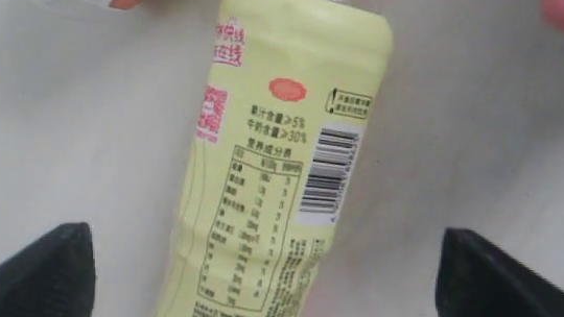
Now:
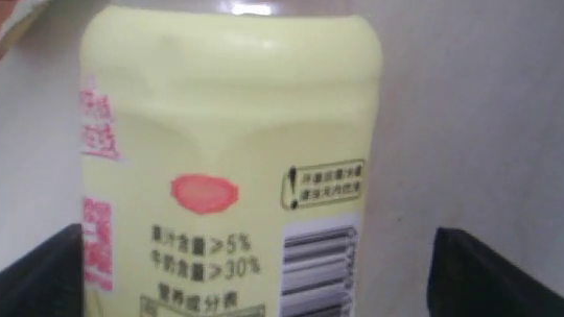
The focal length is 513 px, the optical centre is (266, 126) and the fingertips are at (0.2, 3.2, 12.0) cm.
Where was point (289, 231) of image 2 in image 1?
[325, 125]
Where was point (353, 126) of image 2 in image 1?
[371, 76]
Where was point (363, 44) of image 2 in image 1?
[385, 32]
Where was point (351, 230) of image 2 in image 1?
[356, 137]
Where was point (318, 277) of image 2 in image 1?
[333, 158]
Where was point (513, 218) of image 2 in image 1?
[448, 173]
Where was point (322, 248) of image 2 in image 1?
[339, 141]
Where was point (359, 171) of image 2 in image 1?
[368, 104]
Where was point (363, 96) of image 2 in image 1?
[380, 61]
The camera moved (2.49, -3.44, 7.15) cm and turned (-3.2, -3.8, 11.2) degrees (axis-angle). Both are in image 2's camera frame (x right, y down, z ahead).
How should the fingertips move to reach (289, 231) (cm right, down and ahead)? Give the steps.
Same point in image 1: (325, 125)
Lens distortion: small
With the camera's turn undone = (325, 125) rotated by (3.2, 3.8, -11.2) degrees = (356, 81)
Shift in y = 81 - 231 = -150 px
Pixels from centre = 81 - 126 = -45 px
Depth = (focal length · move down - pixels from centre · move ahead) / shift = (513 · (-3.44) - (-45) · 7.15) / (-150) = (-1764.72 - (-321.75)) / (-150) = -1442.97 / (-150) = 9.6 cm
Right of the camera = (x - centre x) · depth / focal length = (289 - 266) · 9.6 / 513 = 0.4 cm
Down from the camera = (y - centre y) · depth / focal length = (231 - 126) · 9.6 / 513 = 2.0 cm
From the fingertips = (right, down, depth) - fingertips = (0.4, 2.0, 9.6) - (0.2, 3.2, 12.0) = (0.2, -1.2, -2.4) cm
Between the fingers? no
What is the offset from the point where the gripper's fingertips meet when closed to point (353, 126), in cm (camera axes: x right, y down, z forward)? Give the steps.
Same point in image 1: (371, 76)
Lens distortion: small
With the camera's turn undone = (371, 76) rotated by (3.2, 3.8, -11.2) degrees = (393, 23)
Shift in y = 23 - 126 = -103 px
Pixels from centre = 23 - 126 = -103 px
Depth = (focal length · move down - pixels from centre · move ahead) / shift = (513 · (-3.44) - (-103) · 7.15) / (-103) = (-1764.72 - (-736.45)) / (-103) = -1028.27 / (-103) = 10.0 cm
Right of the camera = (x - centre x) · depth / focal length = (353 - 266) · 10.0 / 513 = 1.7 cm
Down from the camera = (y - centre y) · depth / focal length = (126 - 126) · 10.0 / 513 = 0.0 cm
From the fingertips = (right, down, depth) - fingertips = (1.7, 0.0, 10.0) - (0.2, 3.2, 12.0) = (1.5, -3.2, -2.0) cm
Between the fingers? no
